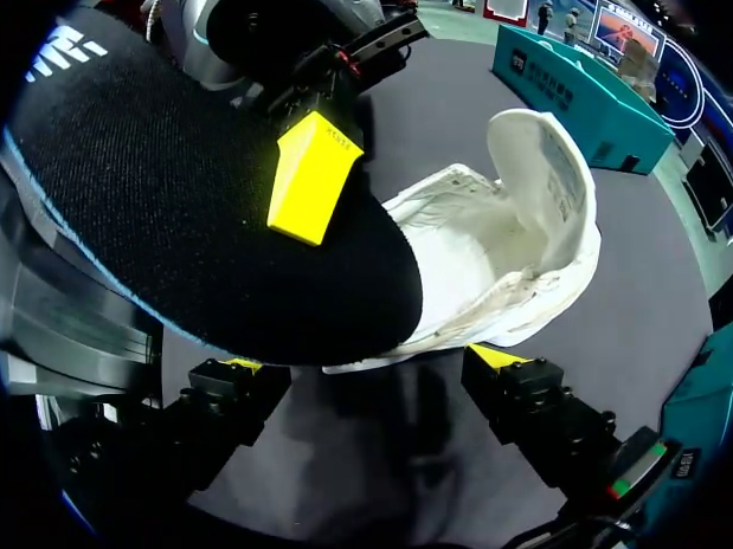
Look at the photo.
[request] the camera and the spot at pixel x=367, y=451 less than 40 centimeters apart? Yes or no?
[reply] yes
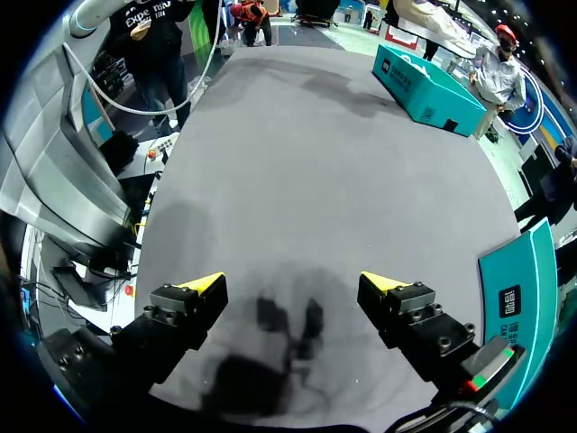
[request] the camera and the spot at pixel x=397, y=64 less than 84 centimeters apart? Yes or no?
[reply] yes
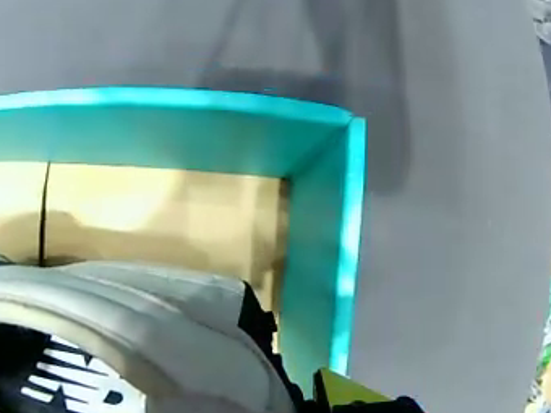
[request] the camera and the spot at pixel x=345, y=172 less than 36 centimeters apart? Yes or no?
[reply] yes
